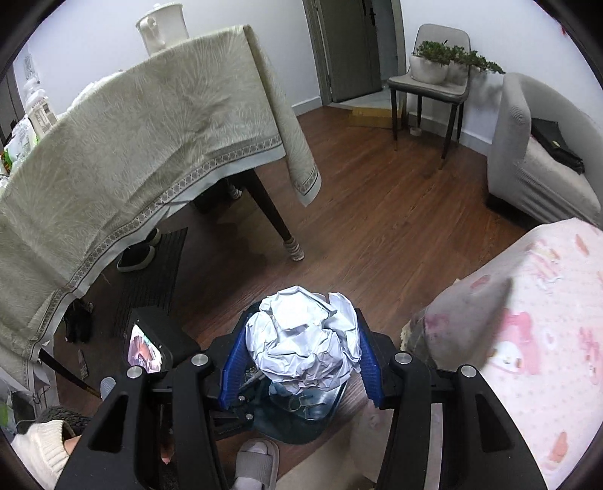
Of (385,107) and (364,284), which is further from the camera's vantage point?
(385,107)

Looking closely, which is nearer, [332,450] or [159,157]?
[159,157]

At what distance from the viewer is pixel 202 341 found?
688mm

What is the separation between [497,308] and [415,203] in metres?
0.876

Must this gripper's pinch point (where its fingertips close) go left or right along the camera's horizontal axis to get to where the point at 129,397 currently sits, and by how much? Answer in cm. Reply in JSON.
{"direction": "left", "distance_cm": 5.5}

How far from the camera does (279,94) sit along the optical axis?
14.01 inches

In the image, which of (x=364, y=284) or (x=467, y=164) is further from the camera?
(x=467, y=164)

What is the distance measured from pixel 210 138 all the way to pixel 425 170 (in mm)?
1084

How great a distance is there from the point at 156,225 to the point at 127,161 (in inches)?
5.23

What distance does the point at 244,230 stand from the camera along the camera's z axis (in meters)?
0.975

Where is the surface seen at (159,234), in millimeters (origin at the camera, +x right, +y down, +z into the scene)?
(-748, -105, 1053)

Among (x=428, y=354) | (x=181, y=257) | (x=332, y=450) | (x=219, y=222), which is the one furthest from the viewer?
(x=219, y=222)

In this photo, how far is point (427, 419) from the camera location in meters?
0.044

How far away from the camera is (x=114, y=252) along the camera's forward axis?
343mm

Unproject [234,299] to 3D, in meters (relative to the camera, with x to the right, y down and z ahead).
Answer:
(-0.232, 0.156, 0.771)

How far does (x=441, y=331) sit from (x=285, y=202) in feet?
2.972

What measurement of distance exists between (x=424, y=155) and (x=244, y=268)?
115.3 centimetres

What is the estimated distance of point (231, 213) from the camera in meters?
1.065

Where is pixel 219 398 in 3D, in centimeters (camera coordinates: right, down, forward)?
(-2.7, 4.8, 6.2)

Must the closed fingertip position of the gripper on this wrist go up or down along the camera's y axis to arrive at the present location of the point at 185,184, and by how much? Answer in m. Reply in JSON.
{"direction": "up", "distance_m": 0.164}

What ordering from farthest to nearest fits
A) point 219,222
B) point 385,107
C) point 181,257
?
point 385,107, point 219,222, point 181,257

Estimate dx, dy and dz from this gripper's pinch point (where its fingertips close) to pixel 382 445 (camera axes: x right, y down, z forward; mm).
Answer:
(78, 149, 28)

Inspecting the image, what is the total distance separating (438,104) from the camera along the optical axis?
1.110m

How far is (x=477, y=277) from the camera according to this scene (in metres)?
0.197

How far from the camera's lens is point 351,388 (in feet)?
1.754

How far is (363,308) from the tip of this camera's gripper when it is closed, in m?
0.588

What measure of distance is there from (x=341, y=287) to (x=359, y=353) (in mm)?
653
